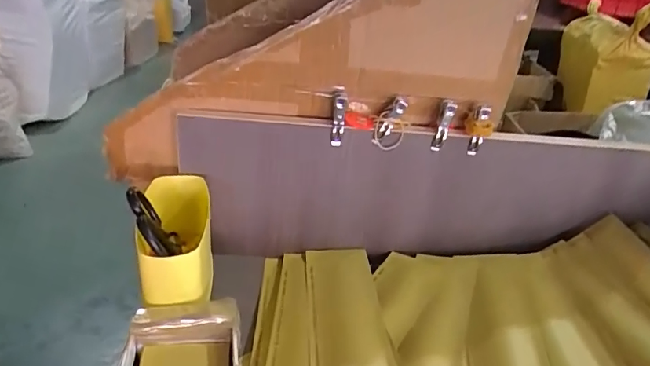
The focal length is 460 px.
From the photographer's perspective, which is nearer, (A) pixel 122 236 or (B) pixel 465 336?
(B) pixel 465 336

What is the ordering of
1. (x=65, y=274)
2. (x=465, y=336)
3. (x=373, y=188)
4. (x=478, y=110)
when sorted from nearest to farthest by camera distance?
(x=465, y=336) < (x=478, y=110) < (x=373, y=188) < (x=65, y=274)

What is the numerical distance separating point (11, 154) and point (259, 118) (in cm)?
207.1

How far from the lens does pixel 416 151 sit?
0.549 m

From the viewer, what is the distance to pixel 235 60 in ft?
1.683

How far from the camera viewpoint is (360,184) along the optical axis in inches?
23.25

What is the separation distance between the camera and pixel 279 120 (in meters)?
0.542

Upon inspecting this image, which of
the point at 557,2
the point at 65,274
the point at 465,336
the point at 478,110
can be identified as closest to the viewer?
the point at 465,336

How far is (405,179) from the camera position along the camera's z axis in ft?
1.907

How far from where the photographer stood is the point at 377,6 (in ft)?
1.649

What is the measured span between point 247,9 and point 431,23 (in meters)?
0.387

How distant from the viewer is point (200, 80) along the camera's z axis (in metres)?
0.513

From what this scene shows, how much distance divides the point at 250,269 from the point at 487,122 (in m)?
0.349

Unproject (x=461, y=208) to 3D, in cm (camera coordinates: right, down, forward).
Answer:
(17.8, 3.3, 60.4)

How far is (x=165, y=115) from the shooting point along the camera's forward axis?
1.763 ft

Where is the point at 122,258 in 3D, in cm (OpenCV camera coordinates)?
(-83.5, 31.0, 190.5)

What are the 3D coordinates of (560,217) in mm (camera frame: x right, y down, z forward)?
(308, 46, 603)

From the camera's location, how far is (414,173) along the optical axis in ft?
1.876

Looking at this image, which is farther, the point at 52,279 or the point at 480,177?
the point at 52,279

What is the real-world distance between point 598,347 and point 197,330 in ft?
1.241

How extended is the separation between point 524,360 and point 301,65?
37.6 cm

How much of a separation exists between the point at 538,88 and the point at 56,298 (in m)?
2.224

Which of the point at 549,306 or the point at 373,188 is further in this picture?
the point at 373,188
